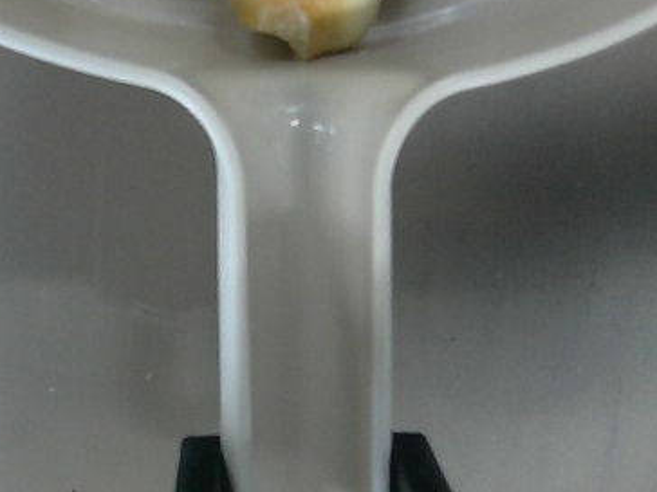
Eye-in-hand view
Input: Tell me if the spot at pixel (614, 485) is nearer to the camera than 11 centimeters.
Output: nope
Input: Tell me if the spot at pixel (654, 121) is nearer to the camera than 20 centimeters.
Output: nope
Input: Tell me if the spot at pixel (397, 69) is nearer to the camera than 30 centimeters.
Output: yep
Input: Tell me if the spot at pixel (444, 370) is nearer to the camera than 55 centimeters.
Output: yep
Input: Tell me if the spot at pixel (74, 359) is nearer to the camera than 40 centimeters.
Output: yep
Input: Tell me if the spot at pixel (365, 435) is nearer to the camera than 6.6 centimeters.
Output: nope
